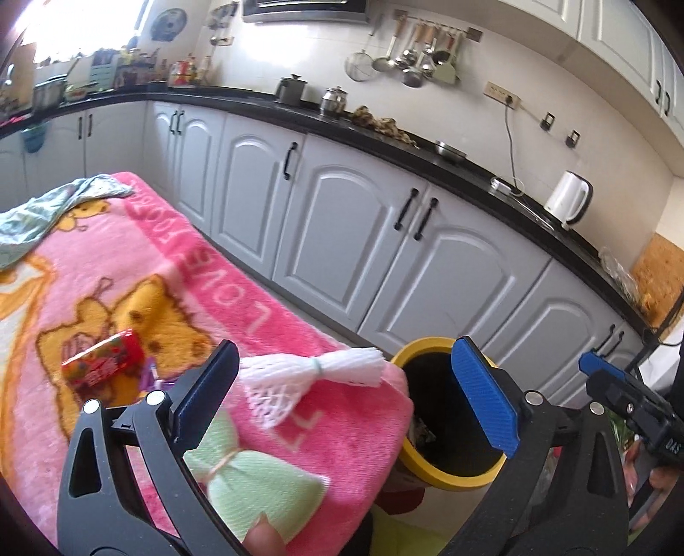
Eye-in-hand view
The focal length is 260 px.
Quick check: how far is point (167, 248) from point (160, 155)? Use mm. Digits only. 1262
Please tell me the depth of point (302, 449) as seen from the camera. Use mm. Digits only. 189
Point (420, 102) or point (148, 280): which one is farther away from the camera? point (420, 102)
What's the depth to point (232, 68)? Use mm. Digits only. 1295
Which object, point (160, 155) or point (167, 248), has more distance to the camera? point (160, 155)
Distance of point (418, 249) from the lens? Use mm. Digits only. 718
